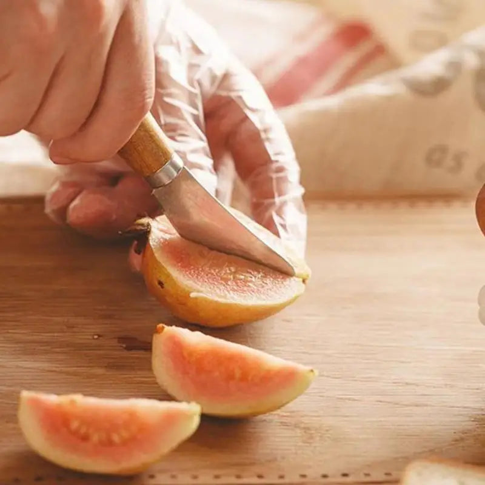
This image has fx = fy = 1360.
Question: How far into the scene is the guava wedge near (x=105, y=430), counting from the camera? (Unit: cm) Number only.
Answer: 53.6

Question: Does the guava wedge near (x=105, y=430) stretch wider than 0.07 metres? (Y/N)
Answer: N.

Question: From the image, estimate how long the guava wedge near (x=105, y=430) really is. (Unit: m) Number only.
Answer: 0.068

